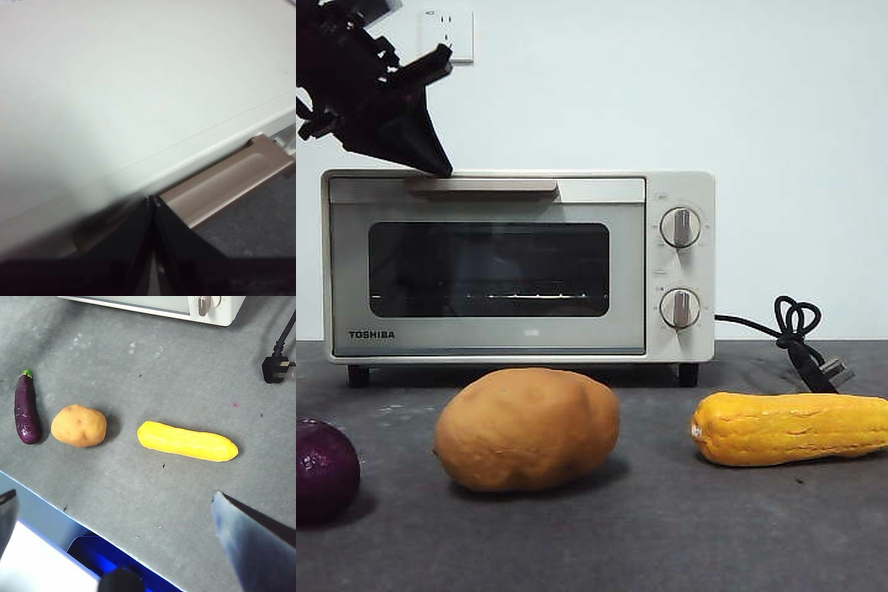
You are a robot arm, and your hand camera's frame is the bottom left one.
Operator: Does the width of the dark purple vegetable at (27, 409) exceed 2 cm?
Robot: Yes
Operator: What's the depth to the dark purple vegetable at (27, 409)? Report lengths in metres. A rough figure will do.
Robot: 0.48 m
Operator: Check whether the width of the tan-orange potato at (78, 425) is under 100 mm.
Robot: Yes
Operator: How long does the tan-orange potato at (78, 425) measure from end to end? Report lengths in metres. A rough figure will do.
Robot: 0.08 m
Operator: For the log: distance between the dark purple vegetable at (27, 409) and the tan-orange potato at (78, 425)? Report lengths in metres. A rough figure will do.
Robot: 0.13 m
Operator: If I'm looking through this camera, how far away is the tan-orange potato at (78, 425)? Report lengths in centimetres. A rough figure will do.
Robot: 41 cm
